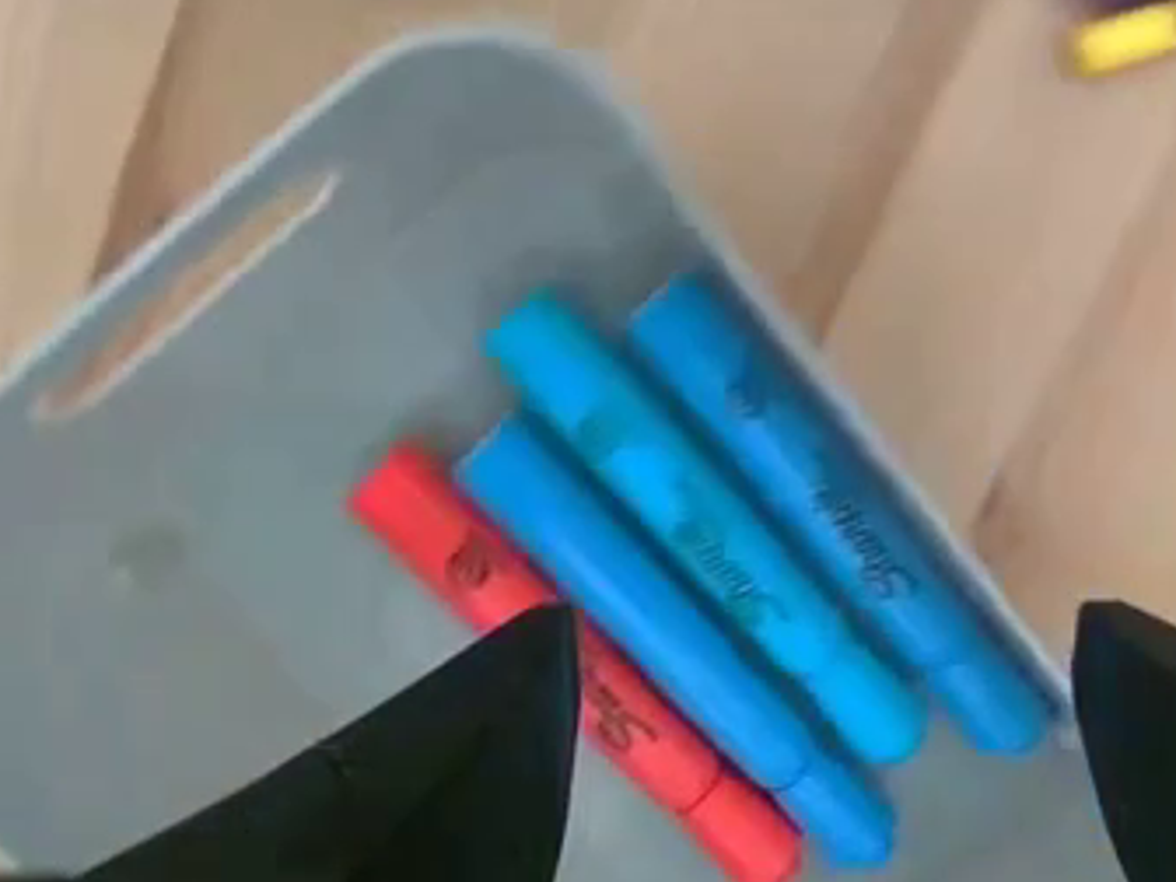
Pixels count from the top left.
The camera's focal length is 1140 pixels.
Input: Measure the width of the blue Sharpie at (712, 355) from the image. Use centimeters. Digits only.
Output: 2.0
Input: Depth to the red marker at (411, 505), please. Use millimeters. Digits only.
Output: 219
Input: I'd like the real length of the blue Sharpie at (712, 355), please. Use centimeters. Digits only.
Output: 11.5
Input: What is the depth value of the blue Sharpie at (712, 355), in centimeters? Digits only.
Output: 20.9
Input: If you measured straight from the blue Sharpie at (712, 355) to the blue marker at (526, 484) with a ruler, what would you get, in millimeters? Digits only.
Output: 44
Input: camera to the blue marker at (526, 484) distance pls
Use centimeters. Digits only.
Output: 21.8
